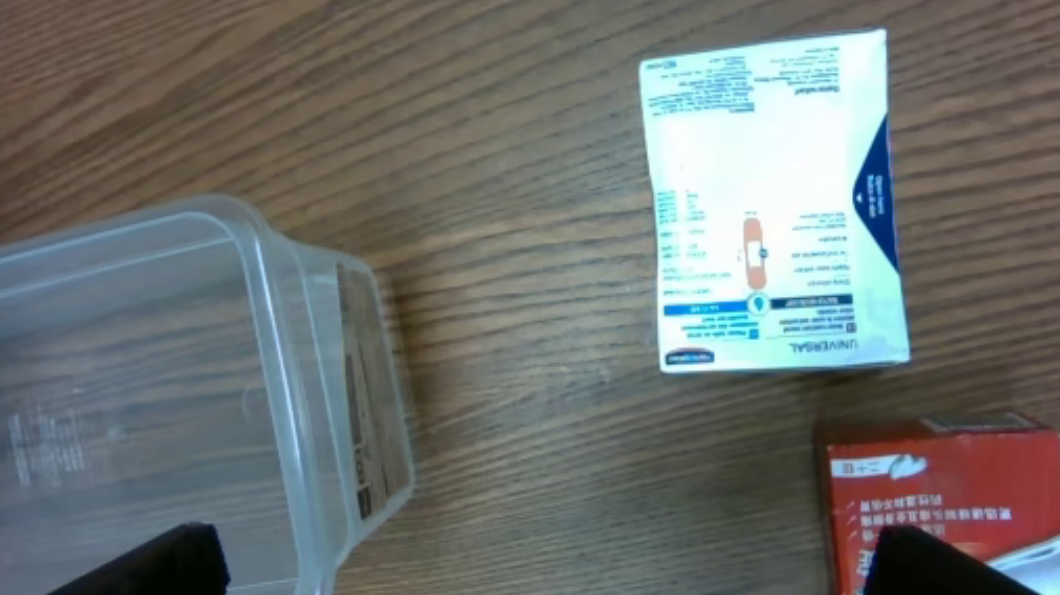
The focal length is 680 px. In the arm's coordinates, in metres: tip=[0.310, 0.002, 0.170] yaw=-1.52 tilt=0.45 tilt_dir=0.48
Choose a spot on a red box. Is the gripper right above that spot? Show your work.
Red box: pixel (950, 474)
Going straight down, the gripper lands at: (626, 392)
Error right in the image: about 0.108 m
Error up in the image: about -0.019 m
Image right, in the arm's axes = (cos(yaw), sin(yaw)) = (cos(-1.52), sin(-1.52)) = (0.051, -0.999)
Image up, in the arm's axes = (-sin(yaw), cos(yaw)) = (0.999, 0.051)
Move = error right * image right + error up * image up = 0.108 * (0.051, -0.999) + (-0.019) * (0.999, 0.051) = (-0.013, -0.109) m
Target = tip + move = (0.310, 0.002) + (-0.013, -0.109) = (0.297, -0.107) m
Length of the move = sqrt((-0.013)^2 + (-0.109)^2) = 0.110 m
Lined up (within 0.02 m)? 0.110 >= 0.02, so no
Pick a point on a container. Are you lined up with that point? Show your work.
Container: pixel (145, 353)
Going straight down, the gripper lands at: (626, 392)
Error right in the image: about -0.229 m
Error up in the image: about 0.010 m
Image right, in the arm's axes = (cos(yaw), sin(yaw)) = (cos(-1.52), sin(-1.52)) = (0.051, -0.999)
Image up, in the arm's axes = (-sin(yaw), cos(yaw)) = (0.999, 0.051)
Move = error right * image right + error up * image up = -0.229 * (0.051, -0.999) + 0.010 * (0.999, 0.051) = (-0.002, 0.229) m
Target = tip + move = (0.310, 0.002) + (-0.002, 0.229) = (0.308, 0.231) m
Length of the move = sqrt((-0.002)^2 + 0.229^2) = 0.229 m
Lined up (within 0.02 m)? 0.229 >= 0.02, so no
